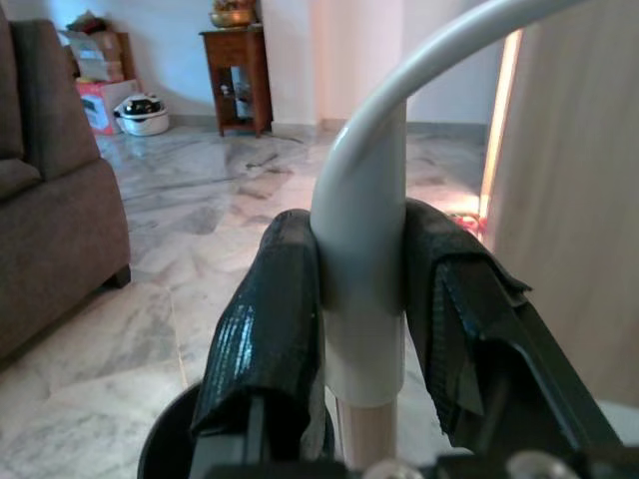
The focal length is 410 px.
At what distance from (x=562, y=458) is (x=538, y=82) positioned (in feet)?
2.393

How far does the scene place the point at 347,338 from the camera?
0.094 m

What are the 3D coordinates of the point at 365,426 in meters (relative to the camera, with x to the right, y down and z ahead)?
(0.013, 0.052, 0.110)

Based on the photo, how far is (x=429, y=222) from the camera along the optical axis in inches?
3.25

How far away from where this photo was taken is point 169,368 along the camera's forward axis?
41.11 inches

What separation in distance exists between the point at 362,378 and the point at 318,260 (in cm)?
3.7

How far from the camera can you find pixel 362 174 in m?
0.073

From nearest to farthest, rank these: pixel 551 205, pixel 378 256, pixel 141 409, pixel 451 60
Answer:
pixel 451 60 → pixel 378 256 → pixel 551 205 → pixel 141 409

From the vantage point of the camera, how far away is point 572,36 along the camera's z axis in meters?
0.608

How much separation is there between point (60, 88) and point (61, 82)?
0.62 inches

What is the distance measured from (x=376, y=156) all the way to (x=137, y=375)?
3.728 feet

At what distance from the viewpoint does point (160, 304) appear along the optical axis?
1.269m

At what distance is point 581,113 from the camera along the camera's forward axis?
65.1cm

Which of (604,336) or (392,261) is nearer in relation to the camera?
(392,261)

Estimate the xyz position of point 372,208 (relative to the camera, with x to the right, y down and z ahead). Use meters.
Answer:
(0.010, -0.005, 0.077)

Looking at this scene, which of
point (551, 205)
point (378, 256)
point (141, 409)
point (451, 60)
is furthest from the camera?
point (141, 409)

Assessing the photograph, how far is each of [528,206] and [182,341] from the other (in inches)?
36.47

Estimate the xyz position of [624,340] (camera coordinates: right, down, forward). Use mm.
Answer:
(620, 216, 824)

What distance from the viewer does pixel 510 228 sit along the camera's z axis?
0.792m

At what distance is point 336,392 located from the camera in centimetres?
10.6

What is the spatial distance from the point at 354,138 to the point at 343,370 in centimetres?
5.8

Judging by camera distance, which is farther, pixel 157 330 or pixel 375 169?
pixel 157 330

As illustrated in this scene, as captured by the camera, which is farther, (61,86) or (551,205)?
(61,86)
